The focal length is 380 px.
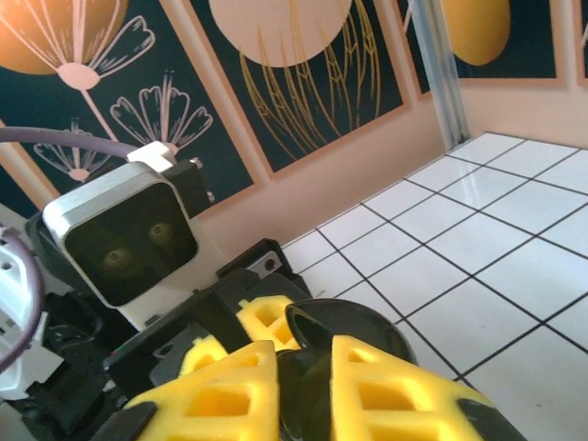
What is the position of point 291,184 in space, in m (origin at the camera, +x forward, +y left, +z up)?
(0.761, 0.006, 0.073)

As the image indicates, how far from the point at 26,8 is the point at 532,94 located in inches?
31.36

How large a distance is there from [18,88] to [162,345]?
61.8 centimetres

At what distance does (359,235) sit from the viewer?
25.17 inches

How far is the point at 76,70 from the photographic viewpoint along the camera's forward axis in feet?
1.944

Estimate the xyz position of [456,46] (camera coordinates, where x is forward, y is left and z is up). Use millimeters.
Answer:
(716, -310, 334)

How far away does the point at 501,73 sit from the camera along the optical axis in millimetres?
652

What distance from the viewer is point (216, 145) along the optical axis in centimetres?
69.6

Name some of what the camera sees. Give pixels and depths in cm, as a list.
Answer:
- open lid (368, 329): 9.5 cm

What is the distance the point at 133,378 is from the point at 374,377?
11.9 cm

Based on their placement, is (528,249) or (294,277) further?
(528,249)

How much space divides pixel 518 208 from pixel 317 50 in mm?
436

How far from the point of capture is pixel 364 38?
2.333 feet

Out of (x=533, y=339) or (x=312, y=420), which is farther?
(x=533, y=339)

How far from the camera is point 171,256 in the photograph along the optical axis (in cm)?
14.7

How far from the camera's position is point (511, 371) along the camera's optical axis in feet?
1.129

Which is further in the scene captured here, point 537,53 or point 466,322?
point 537,53

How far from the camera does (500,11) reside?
23.33 inches
